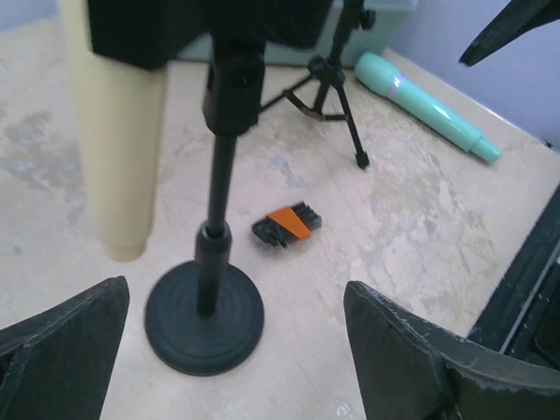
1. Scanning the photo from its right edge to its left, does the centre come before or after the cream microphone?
before
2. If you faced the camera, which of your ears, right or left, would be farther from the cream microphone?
left
